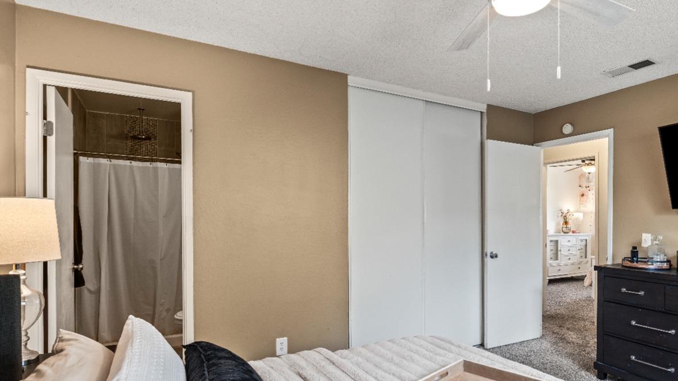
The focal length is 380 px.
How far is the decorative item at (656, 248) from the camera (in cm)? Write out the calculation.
Edges: (657, 235), (657, 262)
Real span ≈ 21.6 cm
Span in the image = 262 − 235 = 27 px
Distance = focal length × real span ÷ span in the image = 380 × 21.6 ÷ 27 = 304.0 cm
